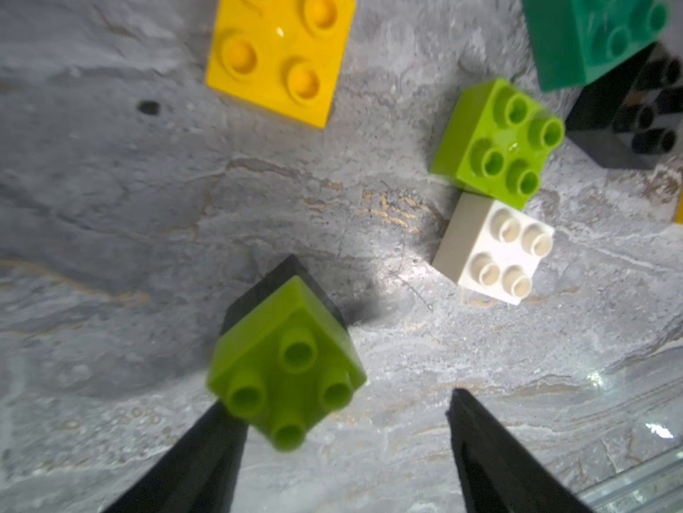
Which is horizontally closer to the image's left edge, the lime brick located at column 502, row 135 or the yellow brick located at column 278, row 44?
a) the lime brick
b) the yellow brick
b
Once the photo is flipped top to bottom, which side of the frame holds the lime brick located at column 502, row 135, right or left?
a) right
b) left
a
